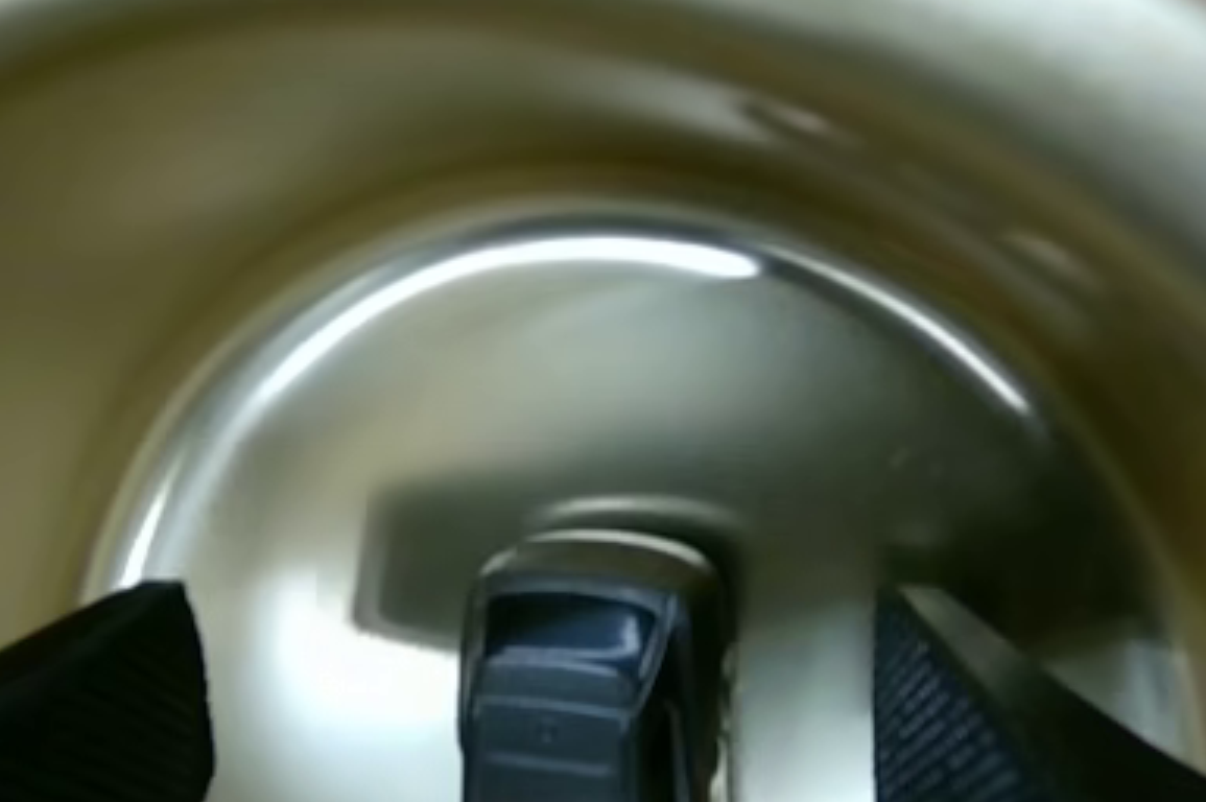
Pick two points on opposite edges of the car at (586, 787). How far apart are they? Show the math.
Real size ≈ 2.5 cm
Edge pixels: (463, 789), (713, 785)
Size in the image = √((713 − 463)² + (789 − 785)²) = 250 px
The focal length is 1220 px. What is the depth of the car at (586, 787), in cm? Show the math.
Distance from the camera = focal length × real size ÷ size in the image = 1220 × 2.5 ÷ 250 = 12.2 cm
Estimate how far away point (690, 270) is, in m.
0.128
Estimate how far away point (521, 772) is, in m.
0.114
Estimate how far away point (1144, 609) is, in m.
0.121
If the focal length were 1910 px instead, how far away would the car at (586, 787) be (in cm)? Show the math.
Distance from the camera = focal length × real size ÷ size in the image = 1910 × 2.5 ÷ 250 = 19.1 cm
